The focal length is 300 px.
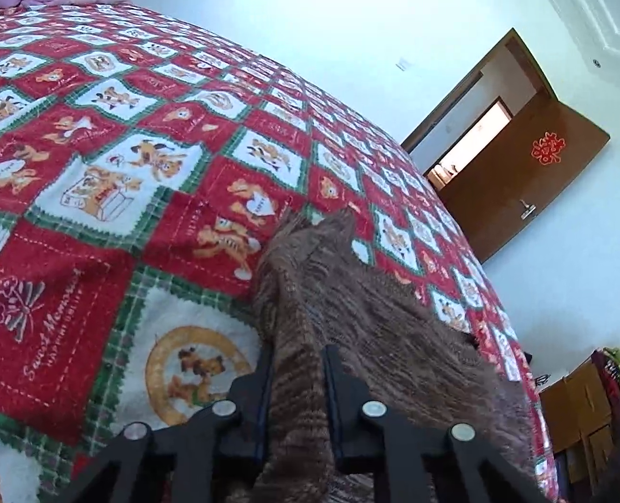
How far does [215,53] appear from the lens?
1.902ft

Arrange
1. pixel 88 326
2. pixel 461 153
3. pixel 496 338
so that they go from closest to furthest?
pixel 88 326
pixel 496 338
pixel 461 153

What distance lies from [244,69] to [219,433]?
0.75 m

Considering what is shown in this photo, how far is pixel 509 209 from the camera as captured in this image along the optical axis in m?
1.99

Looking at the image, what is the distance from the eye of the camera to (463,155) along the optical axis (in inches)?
146.87

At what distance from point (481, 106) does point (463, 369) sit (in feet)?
14.82

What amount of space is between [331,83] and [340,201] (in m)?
1.94

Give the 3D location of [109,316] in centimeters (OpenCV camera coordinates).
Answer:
(-8.9, 2.7, 10.6)

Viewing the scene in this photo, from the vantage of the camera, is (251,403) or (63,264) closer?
(251,403)

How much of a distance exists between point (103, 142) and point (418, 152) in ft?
14.20

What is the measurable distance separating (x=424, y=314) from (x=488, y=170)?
8.853 ft

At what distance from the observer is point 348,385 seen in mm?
86

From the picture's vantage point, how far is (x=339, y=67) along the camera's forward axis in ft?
5.92

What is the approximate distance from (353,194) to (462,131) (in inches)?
168.99

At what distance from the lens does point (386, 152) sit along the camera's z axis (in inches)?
31.21

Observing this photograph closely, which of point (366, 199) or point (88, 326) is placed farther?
point (366, 199)

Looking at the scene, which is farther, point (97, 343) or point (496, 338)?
point (496, 338)

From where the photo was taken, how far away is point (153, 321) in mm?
120

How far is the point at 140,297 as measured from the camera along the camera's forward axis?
0.403 ft

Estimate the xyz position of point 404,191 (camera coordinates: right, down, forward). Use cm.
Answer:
(20.8, -13.5, 62.0)

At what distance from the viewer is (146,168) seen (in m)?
0.19

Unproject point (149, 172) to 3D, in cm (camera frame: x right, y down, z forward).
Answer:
(-11.6, -6.0, 18.7)

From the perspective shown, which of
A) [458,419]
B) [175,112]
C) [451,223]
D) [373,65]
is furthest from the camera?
[373,65]
